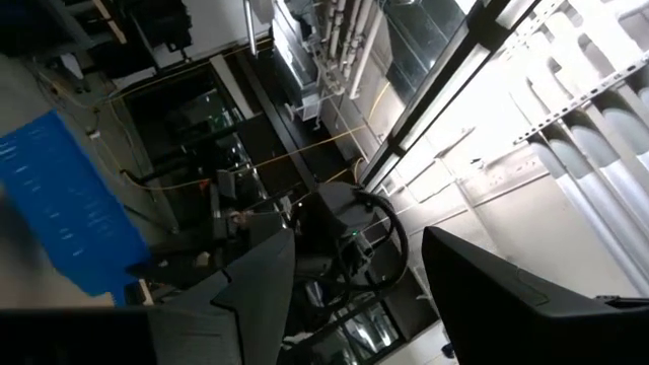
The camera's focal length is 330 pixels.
Which of the two, the surface at (513, 196) or the surface at (285, 20), is further from the camera?
Comparing the surface at (513, 196) with the surface at (285, 20), the object at greater depth is the surface at (285, 20).
how far away is the surface at (384, 346) from the camera in this shot
The z-distance from the camera to the surface at (384, 346) is 4.40 m.
At what distance from the camera does the surface at (42, 265) appear?
The surface at (42, 265) is at a depth of 0.29 m.
